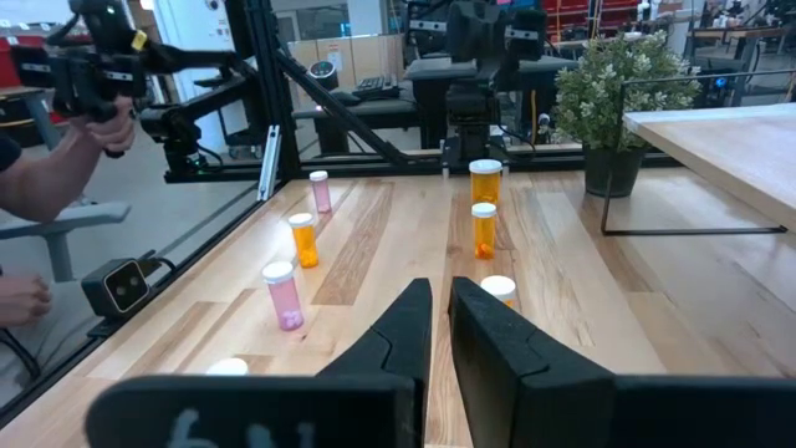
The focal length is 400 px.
**State the distance between the gripper fingertips and the white cap located at (485,209). Tell me briefly.**
Looks like 35.1 centimetres.

**Distance from the jaw tips to the orange medicine bottle located at (302,222) along the approach axis? Tell me briefly.**
About 34.2 centimetres.

**left or right for the orange medicine bottle located at (302,222)
Tell me briefly.**
Left, I think.

